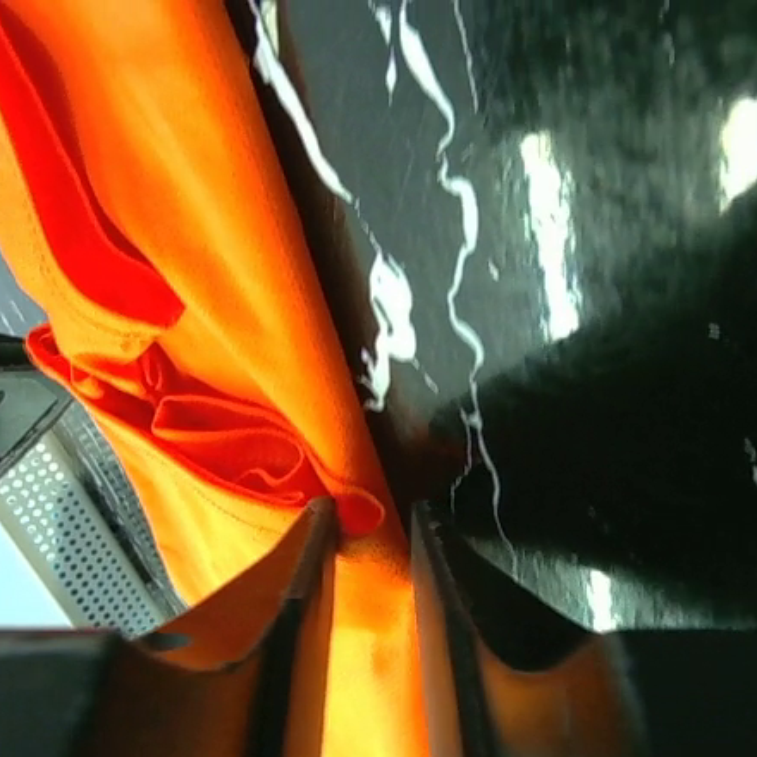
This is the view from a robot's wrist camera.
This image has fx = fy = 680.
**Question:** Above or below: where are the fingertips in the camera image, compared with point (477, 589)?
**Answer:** Above

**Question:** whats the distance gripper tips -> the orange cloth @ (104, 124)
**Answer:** About 99 mm

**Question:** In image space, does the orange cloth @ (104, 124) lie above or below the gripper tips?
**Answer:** Above

